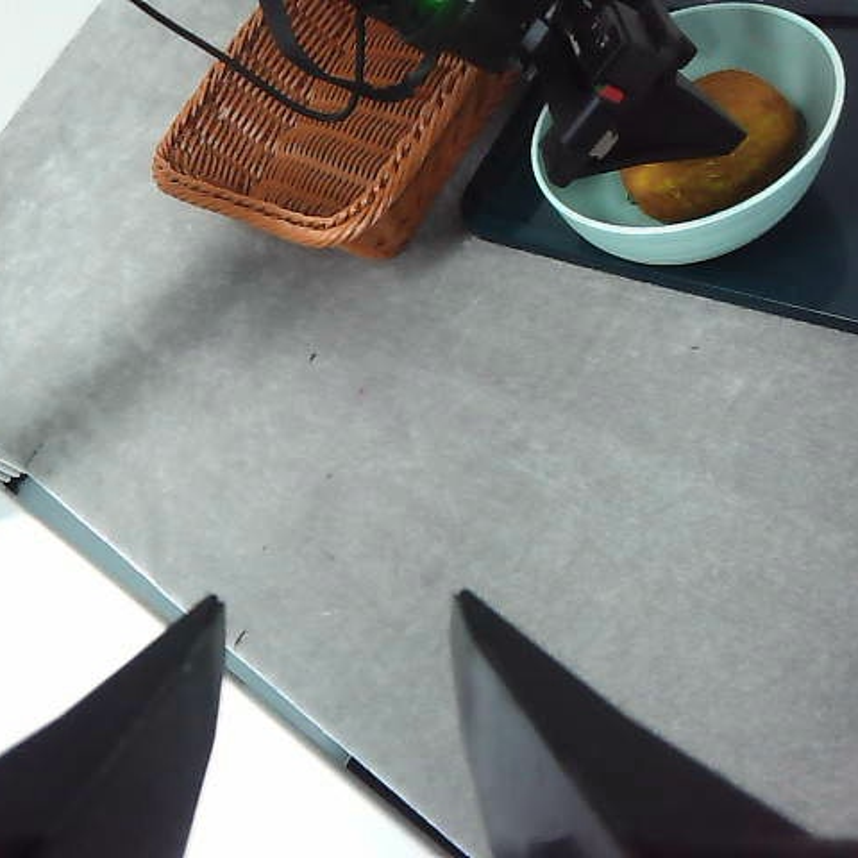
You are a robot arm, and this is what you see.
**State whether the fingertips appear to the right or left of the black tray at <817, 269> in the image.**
left

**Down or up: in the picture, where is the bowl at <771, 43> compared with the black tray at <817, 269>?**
up

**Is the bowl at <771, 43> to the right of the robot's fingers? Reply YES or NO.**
YES

